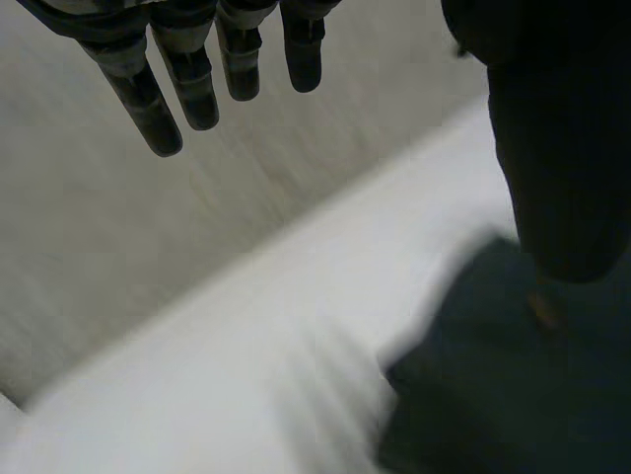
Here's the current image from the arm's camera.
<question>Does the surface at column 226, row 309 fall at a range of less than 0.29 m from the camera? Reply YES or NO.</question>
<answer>NO</answer>
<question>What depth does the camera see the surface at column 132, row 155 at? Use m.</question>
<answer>0.649 m</answer>
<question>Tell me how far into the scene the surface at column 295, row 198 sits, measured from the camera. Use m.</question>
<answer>0.769 m</answer>
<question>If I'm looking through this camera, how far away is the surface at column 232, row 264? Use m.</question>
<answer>0.753 m</answer>
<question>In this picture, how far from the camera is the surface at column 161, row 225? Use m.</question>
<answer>0.691 m</answer>
